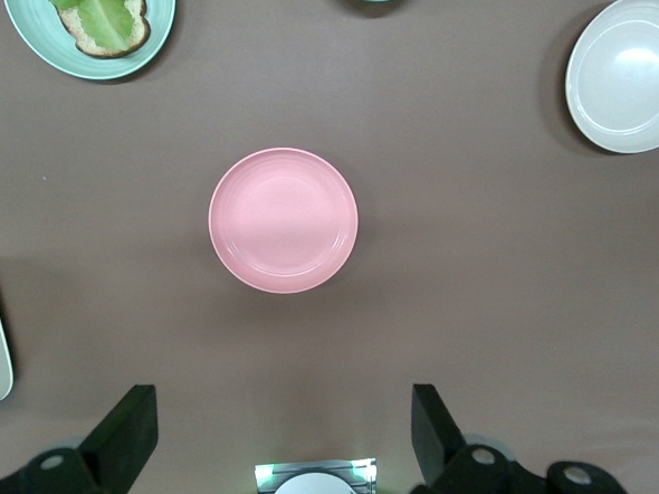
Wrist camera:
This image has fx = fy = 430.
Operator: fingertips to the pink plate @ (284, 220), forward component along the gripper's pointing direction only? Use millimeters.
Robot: 436 mm.
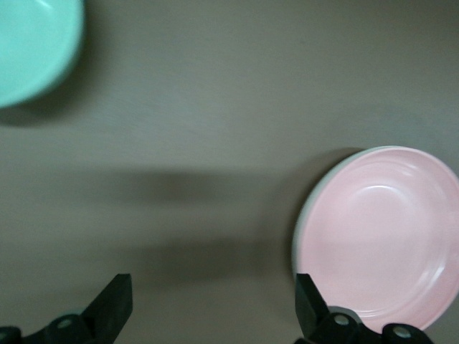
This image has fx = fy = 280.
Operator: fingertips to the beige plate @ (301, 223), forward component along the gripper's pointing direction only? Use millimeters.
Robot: 101 mm.
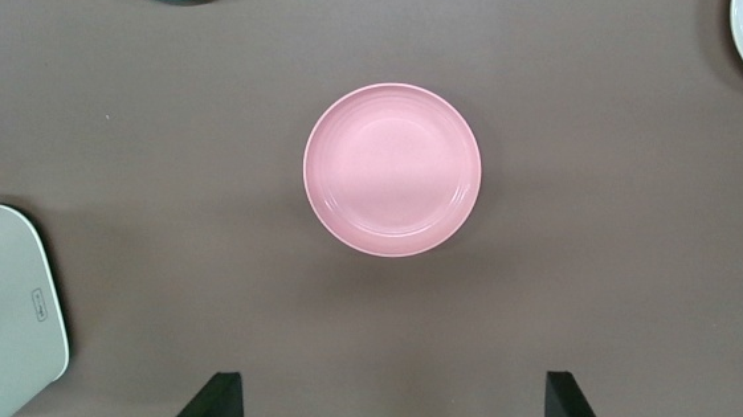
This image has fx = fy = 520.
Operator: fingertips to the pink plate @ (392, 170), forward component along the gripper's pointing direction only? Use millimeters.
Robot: 434 mm.
